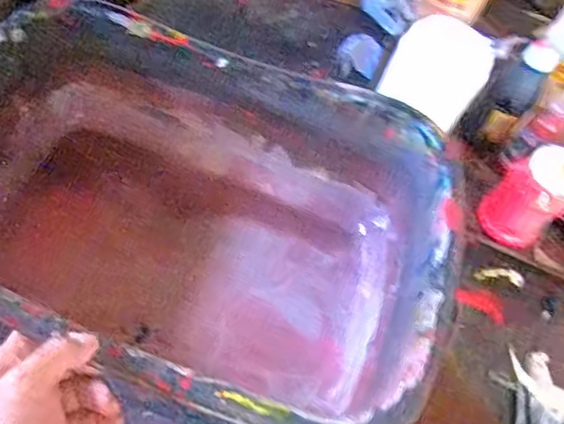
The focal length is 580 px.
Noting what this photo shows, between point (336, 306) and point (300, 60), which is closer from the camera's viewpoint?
point (336, 306)

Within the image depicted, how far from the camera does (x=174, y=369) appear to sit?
40.1 cm

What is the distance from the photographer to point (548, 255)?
0.701 meters

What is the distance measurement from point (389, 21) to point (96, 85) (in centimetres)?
43.3

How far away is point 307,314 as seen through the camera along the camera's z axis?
1.996 ft

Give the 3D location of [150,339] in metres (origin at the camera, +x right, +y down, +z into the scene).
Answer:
(-0.128, 0.121, 0.563)

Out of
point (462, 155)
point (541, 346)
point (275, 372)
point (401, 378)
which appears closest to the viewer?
point (401, 378)

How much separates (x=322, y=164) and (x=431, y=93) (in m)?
0.155

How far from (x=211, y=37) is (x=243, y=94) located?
239mm

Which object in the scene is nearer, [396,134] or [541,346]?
[396,134]

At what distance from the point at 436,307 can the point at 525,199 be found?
0.261 m

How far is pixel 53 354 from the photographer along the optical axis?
369 mm

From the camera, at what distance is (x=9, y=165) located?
60.4 centimetres

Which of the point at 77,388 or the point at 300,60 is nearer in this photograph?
the point at 77,388

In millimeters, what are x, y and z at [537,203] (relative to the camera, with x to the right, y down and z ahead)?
(264, -12, 652)

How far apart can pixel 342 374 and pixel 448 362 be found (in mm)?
110

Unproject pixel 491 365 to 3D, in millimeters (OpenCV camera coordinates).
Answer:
(202, 147, 623)

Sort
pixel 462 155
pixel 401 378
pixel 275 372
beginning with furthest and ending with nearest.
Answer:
1. pixel 462 155
2. pixel 275 372
3. pixel 401 378

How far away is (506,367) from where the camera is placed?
0.627 metres

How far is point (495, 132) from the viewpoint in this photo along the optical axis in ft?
2.481

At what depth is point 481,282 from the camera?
0.664 metres

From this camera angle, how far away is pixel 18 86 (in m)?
0.576

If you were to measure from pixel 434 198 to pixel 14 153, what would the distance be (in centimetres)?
43.5
